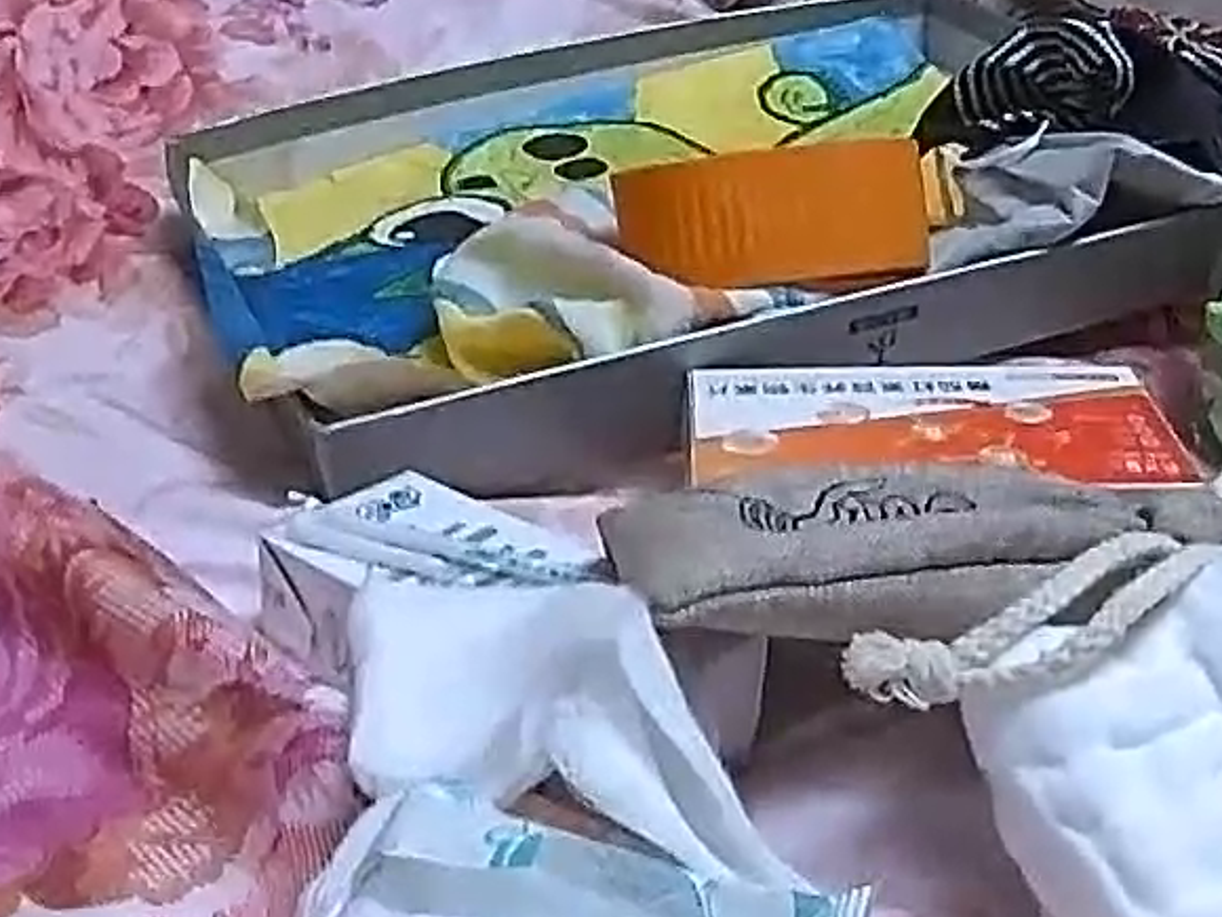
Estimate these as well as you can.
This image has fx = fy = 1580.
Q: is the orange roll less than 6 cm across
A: Yes
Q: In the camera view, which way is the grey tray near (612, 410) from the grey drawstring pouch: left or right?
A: left
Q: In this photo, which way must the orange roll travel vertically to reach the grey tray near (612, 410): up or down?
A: down
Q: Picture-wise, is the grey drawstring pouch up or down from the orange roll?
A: down
